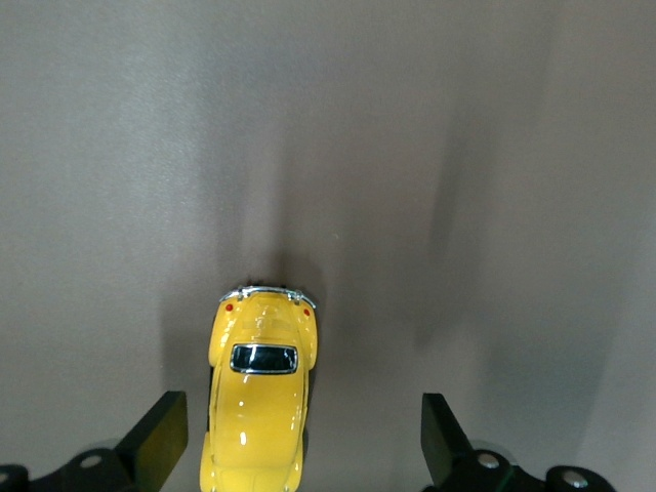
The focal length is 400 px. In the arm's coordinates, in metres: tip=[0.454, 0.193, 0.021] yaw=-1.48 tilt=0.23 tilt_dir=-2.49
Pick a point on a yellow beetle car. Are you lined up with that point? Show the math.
Yellow beetle car: at (257, 405)
Going straight down, the gripper lands at: (306, 400)
Error right in the picture ~ -0.018 m
Error up in the picture ~ 0.008 m
Picture right, in the arm's axes = (cos(yaw), sin(yaw)) = (cos(-1.48), sin(-1.48)) = (0.091, -0.996)
Picture up, in the arm's axes = (-sin(yaw), cos(yaw)) = (0.996, 0.091)
Move = error right * picture right + error up * picture up = -0.018 * (0.091, -0.996) + 0.008 * (0.996, 0.091) = (0.006, 0.019) m
Target = tip + move = (0.454, 0.193) + (0.006, 0.019) = (0.460, 0.212) m
Distance to move = sqrt(0.006**2 + 0.019**2) = 0.01992 m
Lined up (within 0.02 m)? 0.01992 < 0.02, so yes
